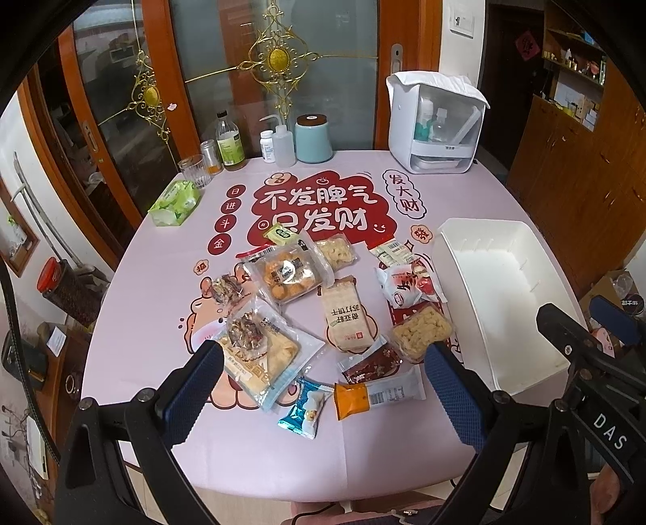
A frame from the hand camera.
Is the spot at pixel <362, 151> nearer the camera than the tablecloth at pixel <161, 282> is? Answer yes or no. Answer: No.
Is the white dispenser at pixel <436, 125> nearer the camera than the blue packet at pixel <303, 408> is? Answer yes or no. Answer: No.
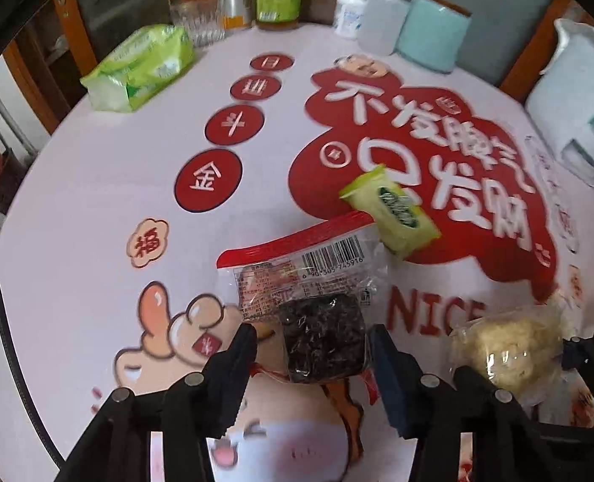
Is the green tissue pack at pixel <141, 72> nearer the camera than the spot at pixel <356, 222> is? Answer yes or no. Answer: No.
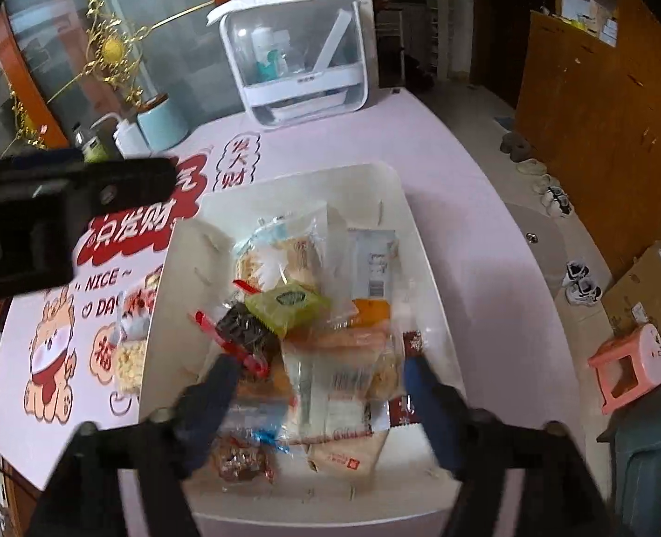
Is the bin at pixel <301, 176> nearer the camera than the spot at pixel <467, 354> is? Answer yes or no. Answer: No.
